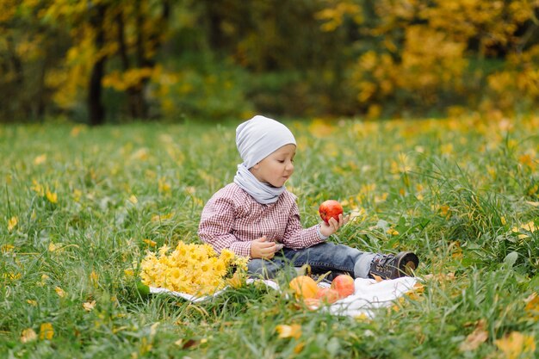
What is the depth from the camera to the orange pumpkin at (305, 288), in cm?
244.9
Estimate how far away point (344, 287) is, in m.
2.676
